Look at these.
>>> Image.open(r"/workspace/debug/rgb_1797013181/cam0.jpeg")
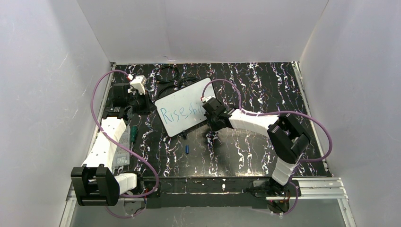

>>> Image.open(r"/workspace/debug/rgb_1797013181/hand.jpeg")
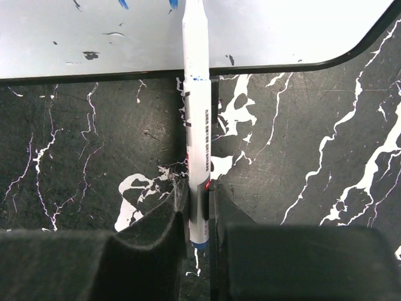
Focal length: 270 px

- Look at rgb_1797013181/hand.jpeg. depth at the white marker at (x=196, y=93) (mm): 101
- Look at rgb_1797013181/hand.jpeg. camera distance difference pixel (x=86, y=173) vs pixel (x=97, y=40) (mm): 71
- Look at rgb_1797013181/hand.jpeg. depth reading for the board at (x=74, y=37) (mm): 100
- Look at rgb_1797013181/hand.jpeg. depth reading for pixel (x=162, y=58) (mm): 115
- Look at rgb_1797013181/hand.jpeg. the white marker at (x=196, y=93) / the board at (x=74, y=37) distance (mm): 48
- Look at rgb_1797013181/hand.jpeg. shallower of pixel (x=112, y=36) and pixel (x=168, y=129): pixel (x=112, y=36)
